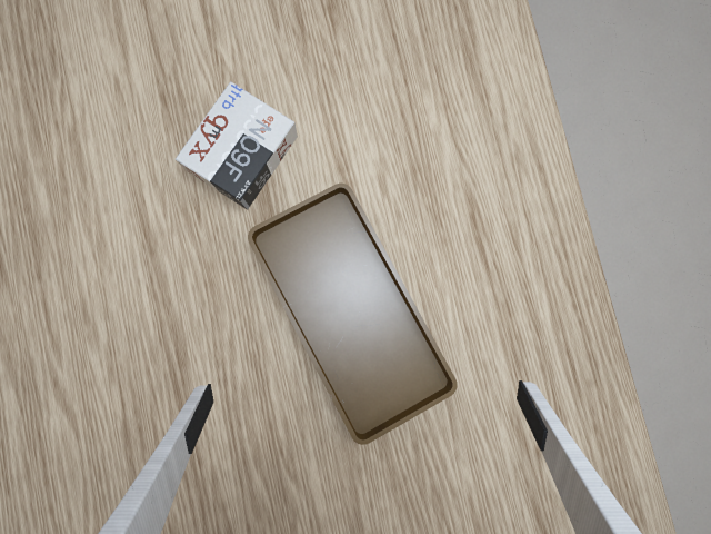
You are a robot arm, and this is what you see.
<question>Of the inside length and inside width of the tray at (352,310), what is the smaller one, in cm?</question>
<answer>7.6</answer>
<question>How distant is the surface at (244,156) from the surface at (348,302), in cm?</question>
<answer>12.6</answer>
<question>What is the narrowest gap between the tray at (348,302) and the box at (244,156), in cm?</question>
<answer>1.8</answer>
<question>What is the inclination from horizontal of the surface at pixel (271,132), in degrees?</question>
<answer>0</answer>
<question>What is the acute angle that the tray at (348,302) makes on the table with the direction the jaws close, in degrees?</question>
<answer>62</answer>
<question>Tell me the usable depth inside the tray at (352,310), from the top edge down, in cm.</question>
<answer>1.6</answer>
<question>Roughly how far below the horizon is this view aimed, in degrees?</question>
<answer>84</answer>
